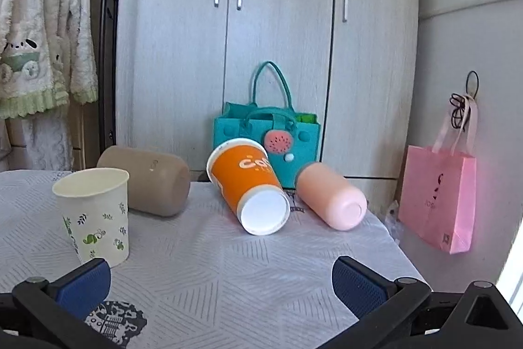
Operator: More than 3.5 cm wide: is that true of the pink cup seen at 322,188? Write 1 for yes and 0 for no.
Robot: 1
Operator: Which one is farther, camera-wise: the teal bag seen at 289,134 or the paper cup seen at 91,197?
Robot: The teal bag.
Operator: the depth at the pink paper bag seen at 438,188? Roughly is fine.
Robot: Around 84 cm.
